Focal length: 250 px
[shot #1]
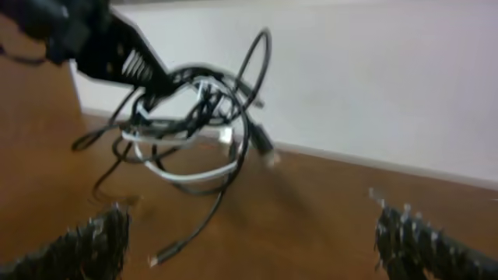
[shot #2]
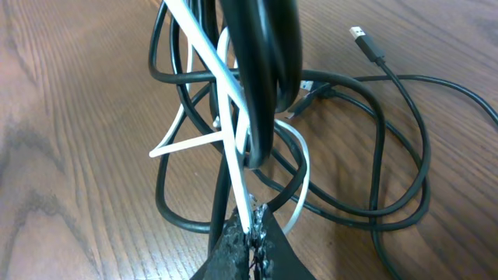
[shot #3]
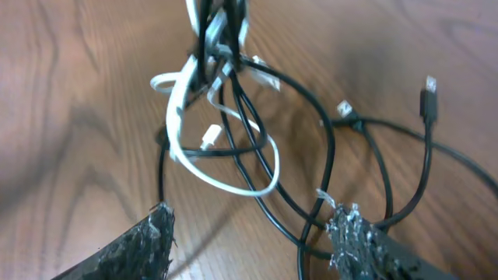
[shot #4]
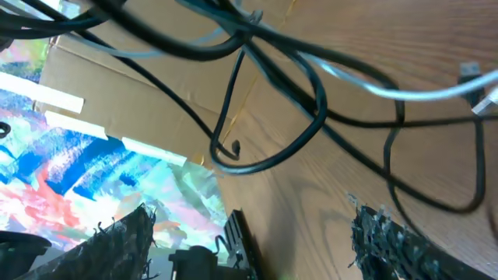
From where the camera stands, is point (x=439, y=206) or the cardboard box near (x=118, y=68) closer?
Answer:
point (x=439, y=206)
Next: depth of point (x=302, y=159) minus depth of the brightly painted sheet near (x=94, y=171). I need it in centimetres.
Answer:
-39.2 centimeters
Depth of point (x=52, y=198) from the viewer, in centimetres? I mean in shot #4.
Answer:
88.1 centimeters
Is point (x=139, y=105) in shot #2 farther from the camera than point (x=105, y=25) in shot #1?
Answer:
yes
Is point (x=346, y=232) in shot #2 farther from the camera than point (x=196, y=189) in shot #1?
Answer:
no
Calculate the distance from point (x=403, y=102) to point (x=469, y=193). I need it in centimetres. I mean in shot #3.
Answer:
10.3 centimeters
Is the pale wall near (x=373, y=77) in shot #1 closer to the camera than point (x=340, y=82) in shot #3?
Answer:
no
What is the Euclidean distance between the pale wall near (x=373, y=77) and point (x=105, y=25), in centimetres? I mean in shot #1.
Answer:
50.9 centimeters
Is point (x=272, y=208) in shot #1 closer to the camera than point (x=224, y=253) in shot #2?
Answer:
no
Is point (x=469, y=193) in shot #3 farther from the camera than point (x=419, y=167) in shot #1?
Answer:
no
